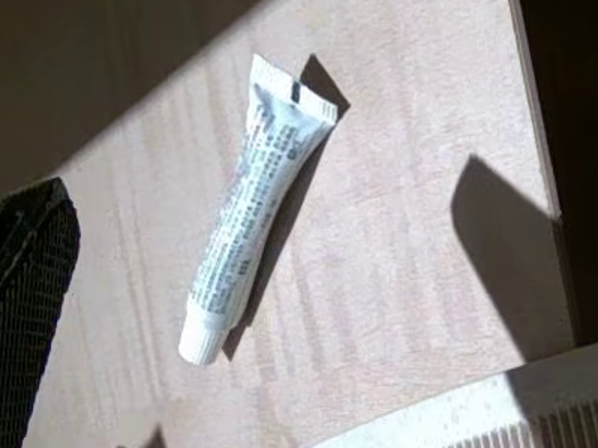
3D dist the spot at pixel 532,116 to the spot at pixel 339,162 = 2 inches
farther one between the spot at pixel 532,116 and the spot at pixel 278,240 = The spot at pixel 278,240
camera range to the spot at pixel 245,343 = 9 inches
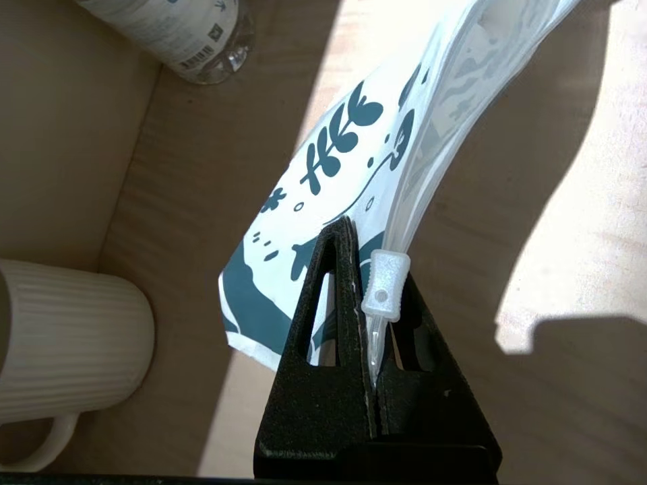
3D dist the spot at pixel 600,165 to the ribbed mug at 38,344 = 11 inches
farther one between the spot at pixel 461,343 and the spot at pixel 239,415 = The spot at pixel 239,415
camera range to the ribbed mug at 38,344 = 9 inches
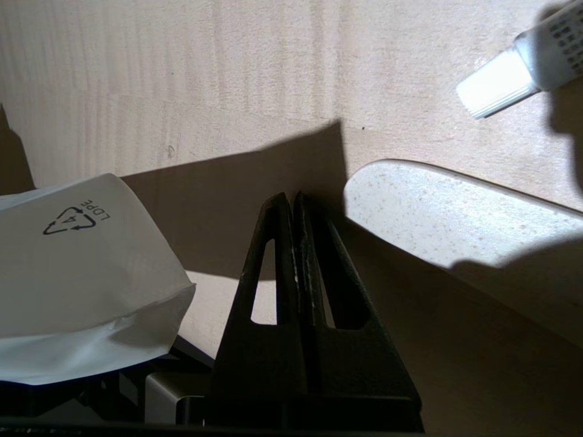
3D dist the spot at pixel 300,18 to the white cap at 498,84 = 2 inches
farther one between the white cap at 498,84 and the spot at pixel 41,176 = The spot at pixel 41,176
camera range to the spot at pixel 526,137 = 3 inches
